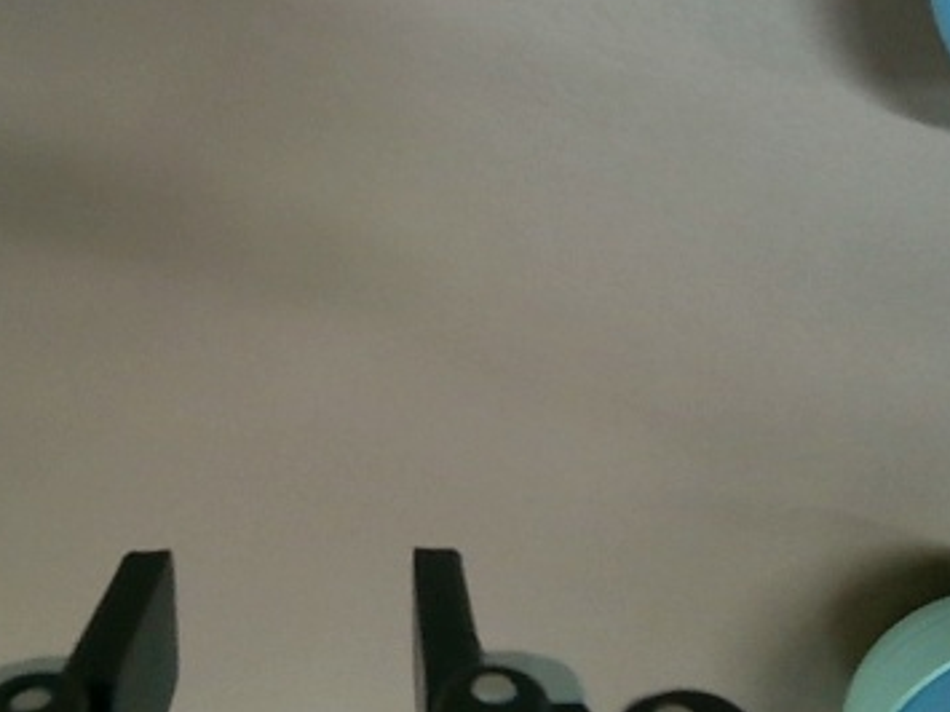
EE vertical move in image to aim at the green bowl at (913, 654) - down
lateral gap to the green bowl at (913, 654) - right 8.6 inches
